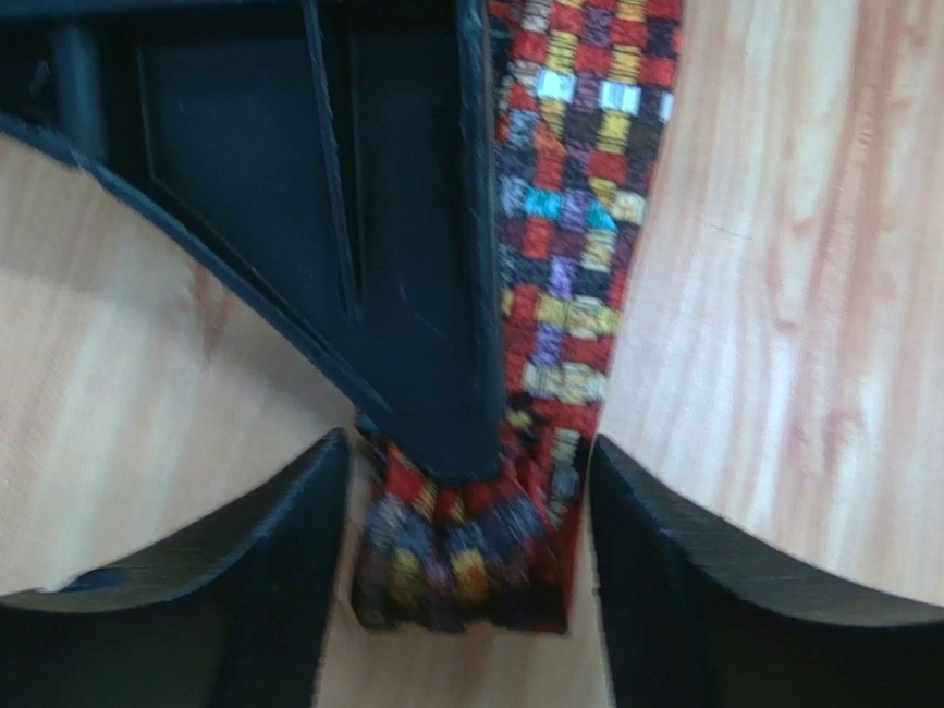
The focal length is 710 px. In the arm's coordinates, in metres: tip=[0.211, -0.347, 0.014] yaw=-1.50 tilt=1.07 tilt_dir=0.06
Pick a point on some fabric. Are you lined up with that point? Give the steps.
Fabric: at (467, 547)
Spot straight below the gripper: (466, 455)
Error right in the picture: about 0.001 m
Error up in the picture: about -0.018 m
Picture right, in the arm's axes = (cos(yaw), sin(yaw)) = (cos(-1.50), sin(-1.50)) = (0.071, -0.997)
Picture up, in the arm's axes = (-sin(yaw), cos(yaw)) = (0.997, 0.071)
Move = error right * picture right + error up * picture up = 0.001 * (0.071, -0.997) + (-0.018) * (0.997, 0.071) = (-0.018, -0.002) m
Goal = tip + move = (0.211, -0.347) + (-0.018, -0.002) = (0.193, -0.349) m
Distance to move = sqrt((-0.018)^2 + (-0.002)^2) = 0.018 m
Lined up (within 0.02 m)? 0.018 < 0.02, so yes
